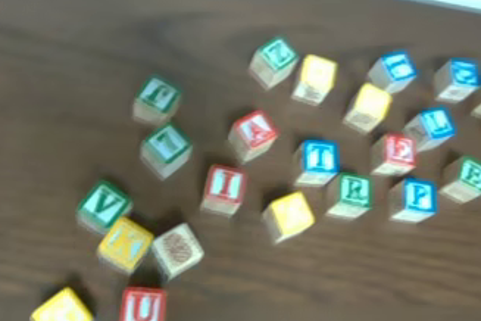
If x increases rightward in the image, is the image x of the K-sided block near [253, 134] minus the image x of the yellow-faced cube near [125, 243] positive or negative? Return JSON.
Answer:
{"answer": "positive"}
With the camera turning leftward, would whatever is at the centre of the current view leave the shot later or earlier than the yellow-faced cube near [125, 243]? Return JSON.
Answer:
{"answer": "earlier"}
